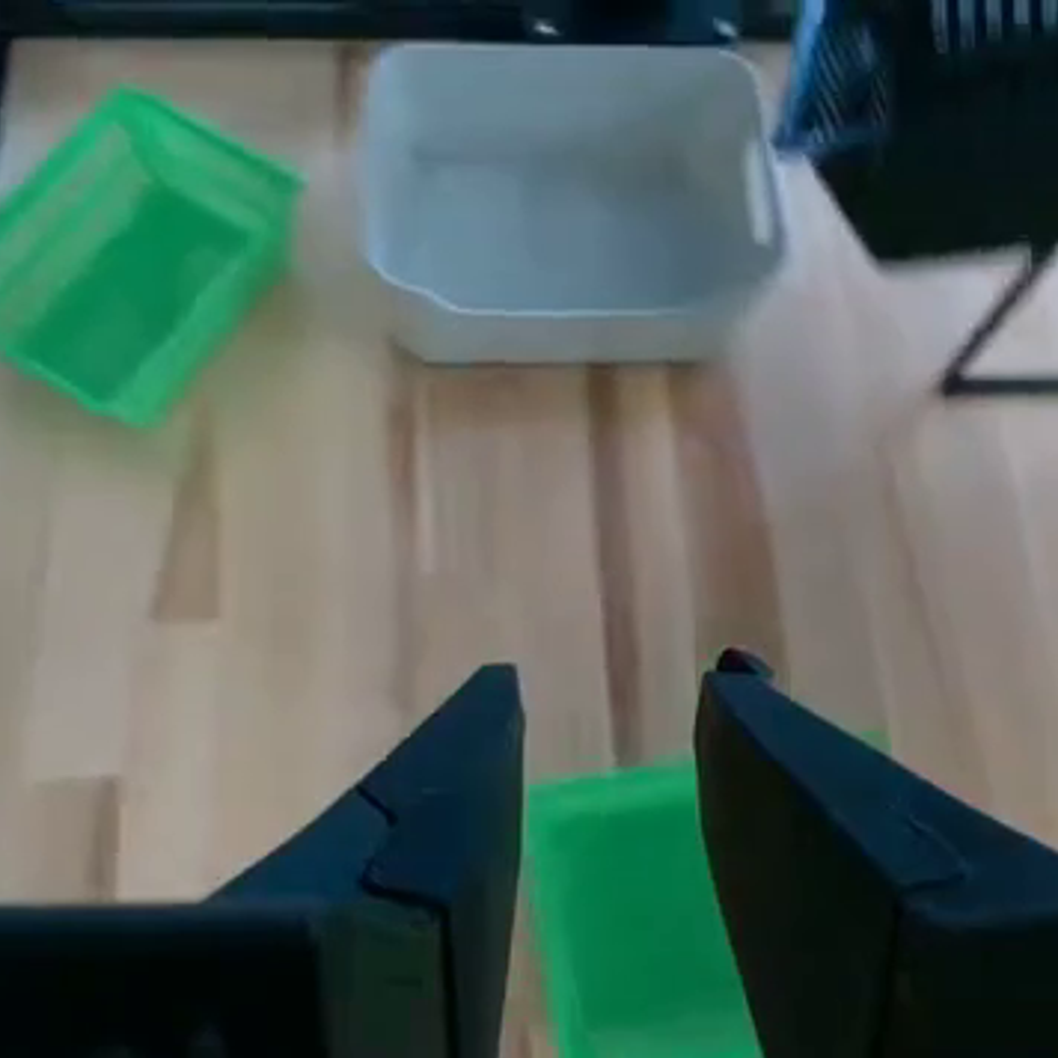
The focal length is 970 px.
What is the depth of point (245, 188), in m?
0.488
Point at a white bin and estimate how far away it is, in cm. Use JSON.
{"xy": [569, 179], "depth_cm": 55.0}
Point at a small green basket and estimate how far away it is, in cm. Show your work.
Pixel: (99, 283)
Edge pixels: (28, 369), (221, 135)
Size in the image = √((221 − 28)² + (369 − 135)²) = 303 px
Real size ≈ 15.4 cm
Depth = focal length × real size ÷ size in the image = 970 × 15.4 ÷ 303 = 49.3 cm
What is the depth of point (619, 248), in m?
0.541
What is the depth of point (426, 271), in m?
0.527
